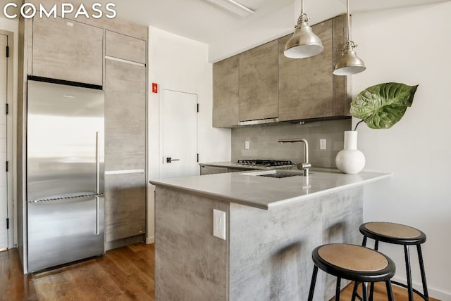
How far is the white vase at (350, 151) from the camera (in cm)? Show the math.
Opposite edges: (350, 130), (350, 174)
Actual size ≈ 37.4 cm
Size in the image = 174 - 130 = 44 px
Focal length ≈ 260 px
Depth = focal length × actual size / size in the image = 260 × 37.4 / 44 = 221.0 cm
